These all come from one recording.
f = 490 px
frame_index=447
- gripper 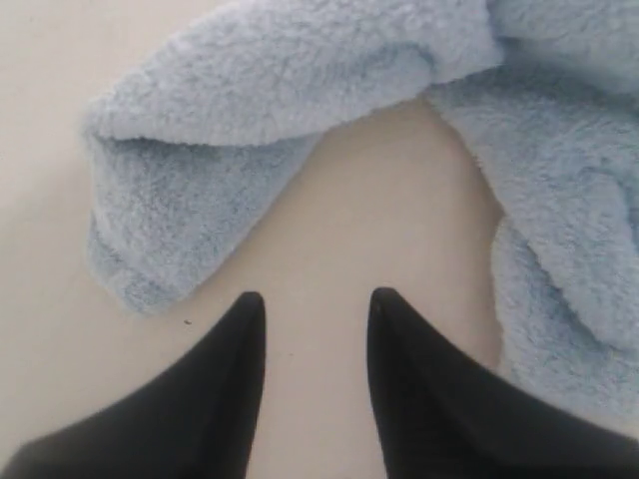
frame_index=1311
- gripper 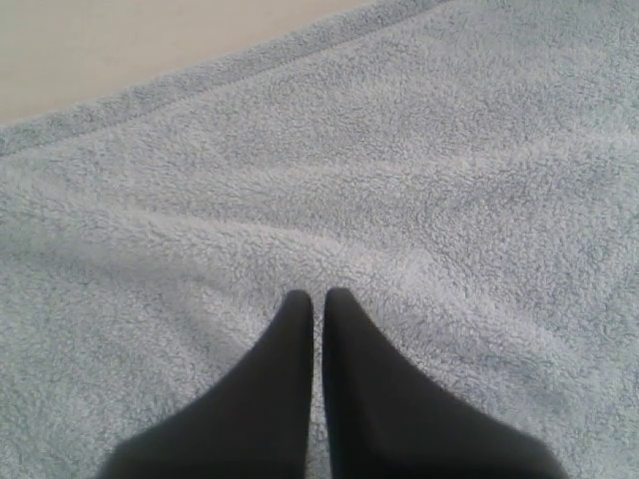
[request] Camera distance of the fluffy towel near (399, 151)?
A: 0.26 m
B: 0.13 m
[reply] A
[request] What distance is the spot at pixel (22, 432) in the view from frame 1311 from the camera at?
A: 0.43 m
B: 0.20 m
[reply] B
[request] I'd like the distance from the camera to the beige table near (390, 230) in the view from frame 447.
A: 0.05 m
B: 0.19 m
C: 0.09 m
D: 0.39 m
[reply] B
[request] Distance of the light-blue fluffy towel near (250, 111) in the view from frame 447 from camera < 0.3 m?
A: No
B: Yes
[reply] B
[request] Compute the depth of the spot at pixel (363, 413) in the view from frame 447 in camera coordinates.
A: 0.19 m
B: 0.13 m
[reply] A
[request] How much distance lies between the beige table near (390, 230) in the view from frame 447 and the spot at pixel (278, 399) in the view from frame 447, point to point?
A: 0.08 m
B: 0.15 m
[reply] A
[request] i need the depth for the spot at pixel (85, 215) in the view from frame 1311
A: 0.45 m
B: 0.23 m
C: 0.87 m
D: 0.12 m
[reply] B
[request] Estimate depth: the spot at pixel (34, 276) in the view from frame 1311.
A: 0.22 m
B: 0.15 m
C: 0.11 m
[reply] A
